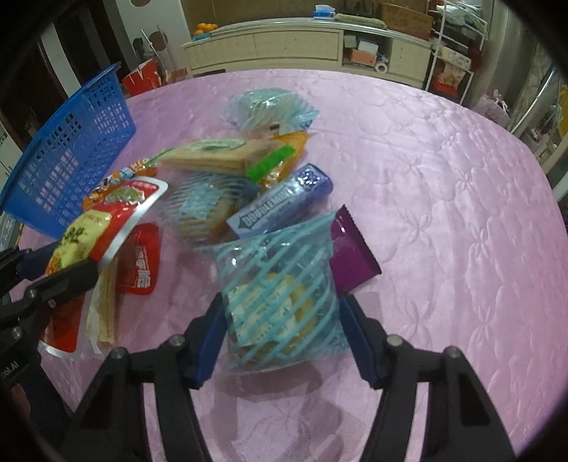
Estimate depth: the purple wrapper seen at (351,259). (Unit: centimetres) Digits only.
13.1
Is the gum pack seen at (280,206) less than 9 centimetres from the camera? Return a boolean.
false
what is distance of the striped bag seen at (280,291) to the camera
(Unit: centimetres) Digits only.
9.8
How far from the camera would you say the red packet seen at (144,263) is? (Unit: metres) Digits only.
0.149
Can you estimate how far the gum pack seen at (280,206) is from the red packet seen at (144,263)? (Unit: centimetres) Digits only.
11.8
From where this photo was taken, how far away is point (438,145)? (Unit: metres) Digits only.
0.187
